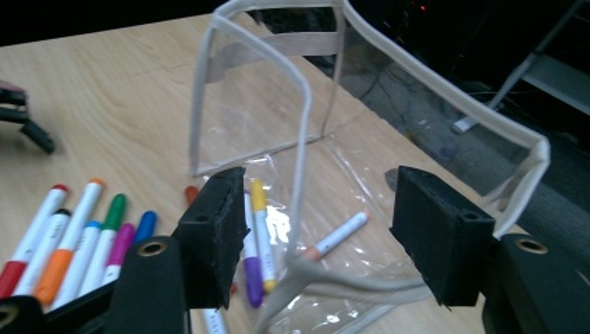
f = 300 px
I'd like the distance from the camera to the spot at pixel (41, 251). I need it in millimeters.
281 millimeters
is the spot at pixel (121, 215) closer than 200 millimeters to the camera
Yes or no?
no
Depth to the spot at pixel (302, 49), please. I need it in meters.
0.339 meters
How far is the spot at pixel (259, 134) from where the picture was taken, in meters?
0.446 meters
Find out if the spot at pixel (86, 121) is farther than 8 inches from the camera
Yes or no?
yes
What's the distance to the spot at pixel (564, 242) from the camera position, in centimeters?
125.5 centimeters
